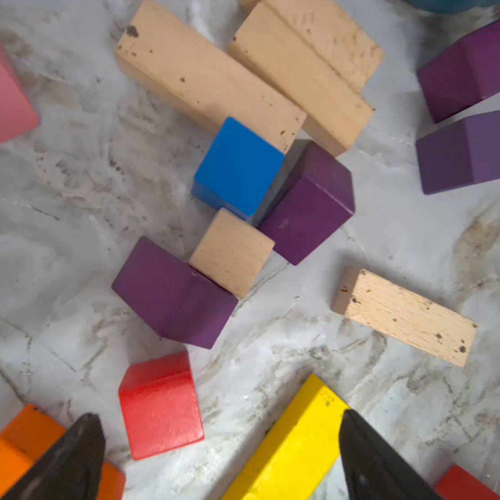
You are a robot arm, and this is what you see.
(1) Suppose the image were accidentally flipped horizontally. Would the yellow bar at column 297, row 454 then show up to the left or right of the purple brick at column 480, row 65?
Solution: right
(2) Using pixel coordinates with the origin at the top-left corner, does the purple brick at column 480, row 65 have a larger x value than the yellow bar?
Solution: yes
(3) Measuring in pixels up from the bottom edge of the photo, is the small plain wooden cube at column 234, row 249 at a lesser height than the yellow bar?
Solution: no
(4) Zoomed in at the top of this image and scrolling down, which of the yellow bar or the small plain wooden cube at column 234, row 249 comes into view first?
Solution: the small plain wooden cube
